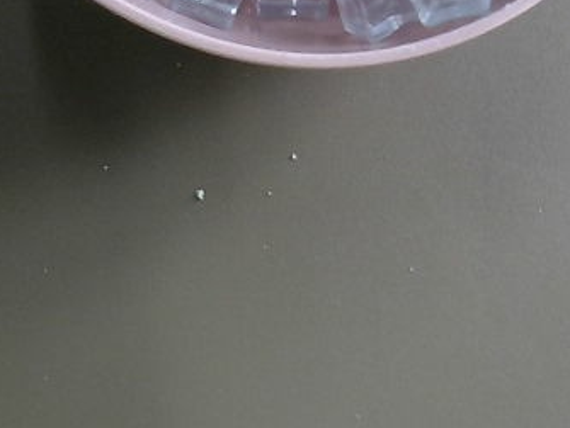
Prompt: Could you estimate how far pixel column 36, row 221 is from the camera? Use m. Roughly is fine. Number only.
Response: 0.30

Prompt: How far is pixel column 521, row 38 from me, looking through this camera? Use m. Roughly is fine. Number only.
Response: 0.30

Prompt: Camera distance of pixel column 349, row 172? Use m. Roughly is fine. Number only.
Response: 0.30

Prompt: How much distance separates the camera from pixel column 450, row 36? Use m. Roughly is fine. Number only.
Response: 0.20

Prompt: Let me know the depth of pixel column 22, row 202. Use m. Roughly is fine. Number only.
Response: 0.30

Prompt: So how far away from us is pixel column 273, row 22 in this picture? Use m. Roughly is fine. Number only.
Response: 0.26

